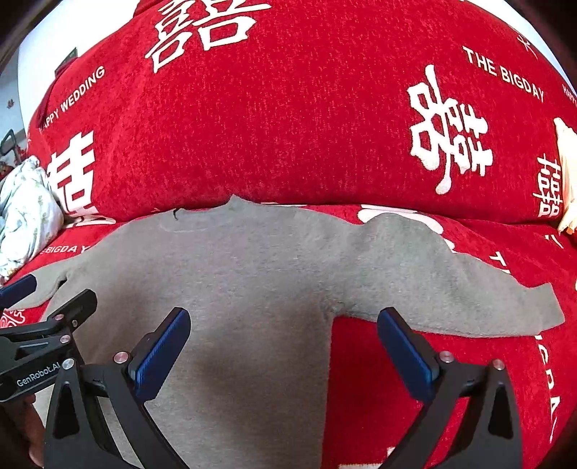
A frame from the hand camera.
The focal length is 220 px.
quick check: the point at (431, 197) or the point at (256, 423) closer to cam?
The point at (256, 423) is in front.
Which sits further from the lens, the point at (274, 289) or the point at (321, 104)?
The point at (321, 104) is more distant.
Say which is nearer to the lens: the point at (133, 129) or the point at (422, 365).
the point at (422, 365)
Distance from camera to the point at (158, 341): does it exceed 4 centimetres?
yep
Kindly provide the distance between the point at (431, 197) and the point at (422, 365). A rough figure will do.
About 32 centimetres apart.
